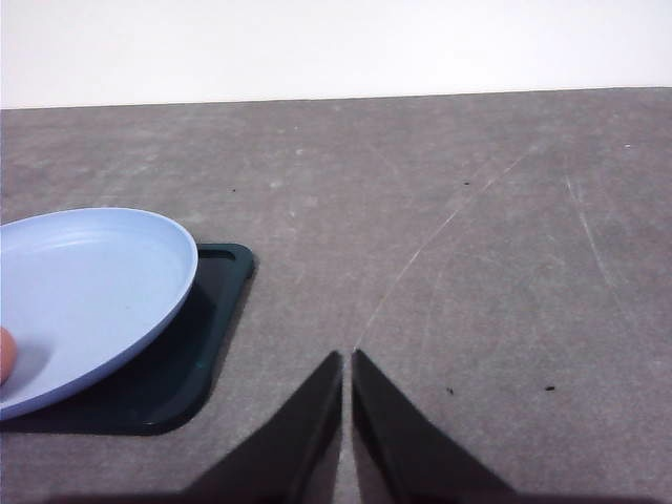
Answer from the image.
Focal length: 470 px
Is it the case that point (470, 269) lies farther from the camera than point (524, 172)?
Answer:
No
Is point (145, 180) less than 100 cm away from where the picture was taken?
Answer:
Yes
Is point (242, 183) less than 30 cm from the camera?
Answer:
No
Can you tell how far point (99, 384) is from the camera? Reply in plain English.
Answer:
That's 26.1 cm.
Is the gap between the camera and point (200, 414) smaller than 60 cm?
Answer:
Yes
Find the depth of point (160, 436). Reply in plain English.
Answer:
The camera is 23.8 cm from point (160, 436).
